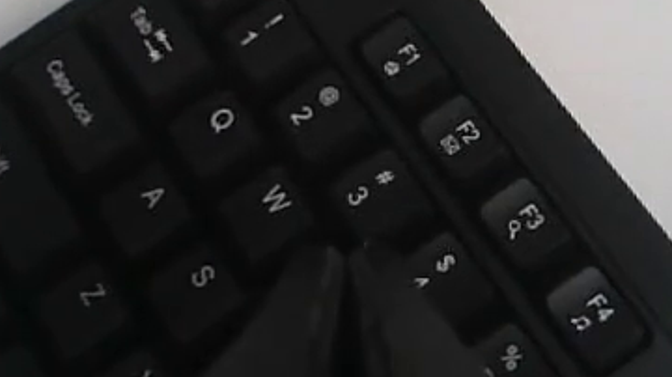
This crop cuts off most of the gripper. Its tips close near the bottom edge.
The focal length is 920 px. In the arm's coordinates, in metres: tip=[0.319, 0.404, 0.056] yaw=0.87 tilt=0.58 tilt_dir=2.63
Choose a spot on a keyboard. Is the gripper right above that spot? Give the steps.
Keyboard: at (58, 234)
Spot straight below the gripper: (372, 340)
Offset right in the image ≈ -0.059 m
Offset up in the image ≈ 0.020 m
Image right, in the arm's axes = (cos(yaw), sin(yaw)) = (cos(0.87), sin(0.87)) = (0.645, 0.764)
Image up, in the arm's axes = (-sin(yaw), cos(yaw)) = (-0.764, 0.645)
Move = offset right * image right + offset up * image up = -0.059 * (0.645, 0.764) + 0.020 * (-0.764, 0.645) = (-0.053, -0.032) m
Target = tip + move = (0.319, 0.404) + (-0.053, -0.032) = (0.266, 0.372) m
Length of the move = sqrt((-0.053)^2 + (-0.032)^2) = 0.062 m
Lined up (within 0.02 m)? 0.062 >= 0.02, so no
